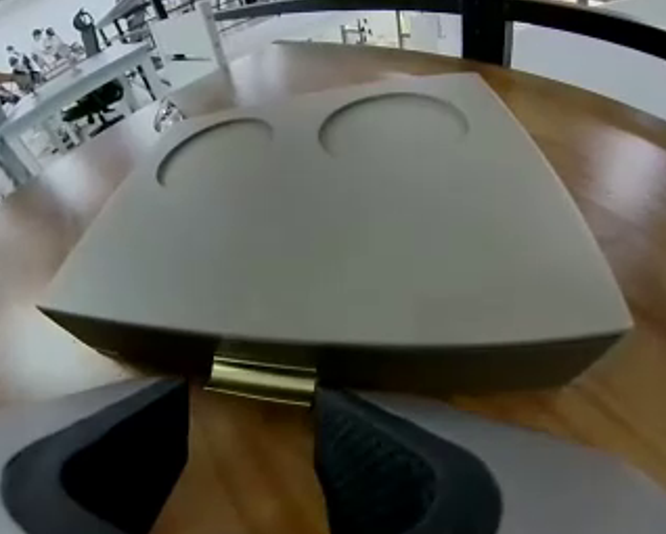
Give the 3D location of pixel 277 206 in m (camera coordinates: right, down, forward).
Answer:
(-0.024, -0.027, 0.139)

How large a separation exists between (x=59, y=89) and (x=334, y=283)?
1.68 m

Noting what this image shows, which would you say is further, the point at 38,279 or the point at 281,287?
the point at 38,279

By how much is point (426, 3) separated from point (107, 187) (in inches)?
19.47

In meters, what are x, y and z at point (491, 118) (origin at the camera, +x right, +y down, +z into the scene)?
(0.088, -0.076, 0.157)

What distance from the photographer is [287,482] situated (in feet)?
0.37

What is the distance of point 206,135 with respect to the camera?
0.20 m

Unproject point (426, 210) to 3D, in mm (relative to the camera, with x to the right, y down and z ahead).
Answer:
(37, -21, 124)

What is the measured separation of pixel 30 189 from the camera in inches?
12.98

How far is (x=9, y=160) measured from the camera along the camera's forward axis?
1.09 metres

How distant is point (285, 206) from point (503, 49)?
42.4 cm

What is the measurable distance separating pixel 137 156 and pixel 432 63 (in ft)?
1.24

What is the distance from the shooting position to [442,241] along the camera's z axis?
11.4 cm

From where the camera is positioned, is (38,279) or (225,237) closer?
(225,237)

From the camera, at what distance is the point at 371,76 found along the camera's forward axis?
0.34m

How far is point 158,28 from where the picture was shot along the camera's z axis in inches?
25.66

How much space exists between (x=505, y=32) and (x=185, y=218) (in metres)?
0.45

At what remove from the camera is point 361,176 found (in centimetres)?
14.3

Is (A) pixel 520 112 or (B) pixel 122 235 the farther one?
(A) pixel 520 112

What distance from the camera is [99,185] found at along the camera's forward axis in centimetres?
29.5

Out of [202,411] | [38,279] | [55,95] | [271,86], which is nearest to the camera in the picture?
[202,411]

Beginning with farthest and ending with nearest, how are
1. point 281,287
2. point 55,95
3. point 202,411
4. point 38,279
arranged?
point 55,95
point 38,279
point 202,411
point 281,287

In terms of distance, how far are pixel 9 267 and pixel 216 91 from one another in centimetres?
37.1
